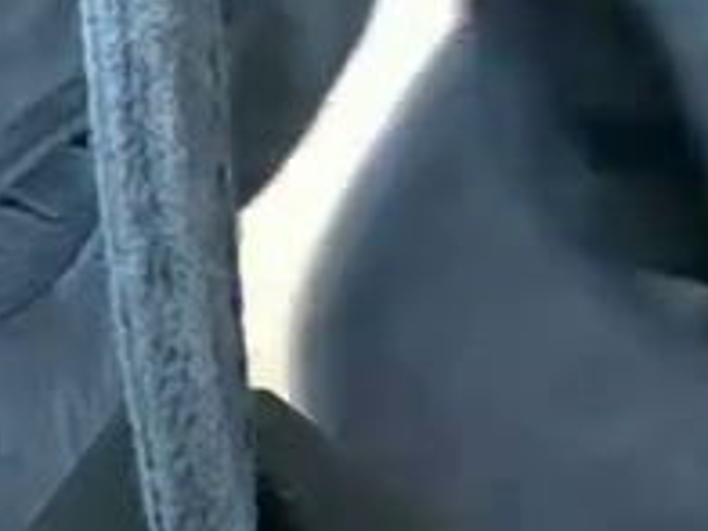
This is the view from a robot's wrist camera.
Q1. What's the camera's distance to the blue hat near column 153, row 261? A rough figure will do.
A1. Looks like 3 inches.

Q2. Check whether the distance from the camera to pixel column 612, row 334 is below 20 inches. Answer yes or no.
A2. Yes.

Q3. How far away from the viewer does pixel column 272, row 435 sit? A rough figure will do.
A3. It's roughly 4 inches from the lens.

